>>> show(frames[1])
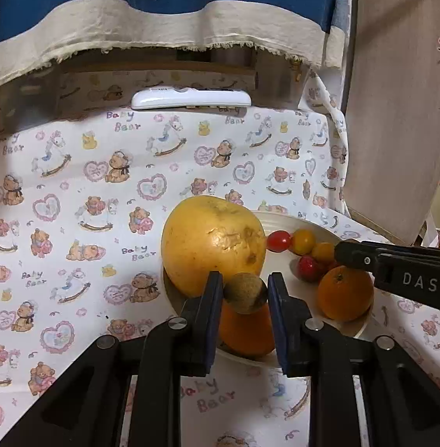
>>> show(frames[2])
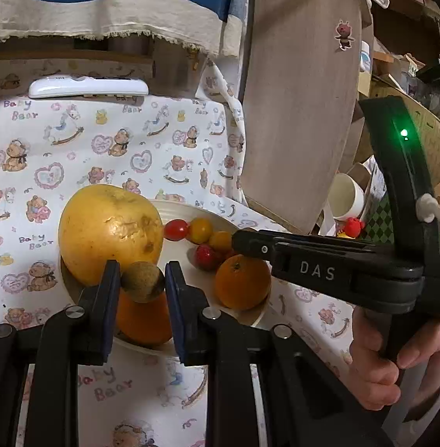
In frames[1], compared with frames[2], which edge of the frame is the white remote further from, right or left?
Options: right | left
left
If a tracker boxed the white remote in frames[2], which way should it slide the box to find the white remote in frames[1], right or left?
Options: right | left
right
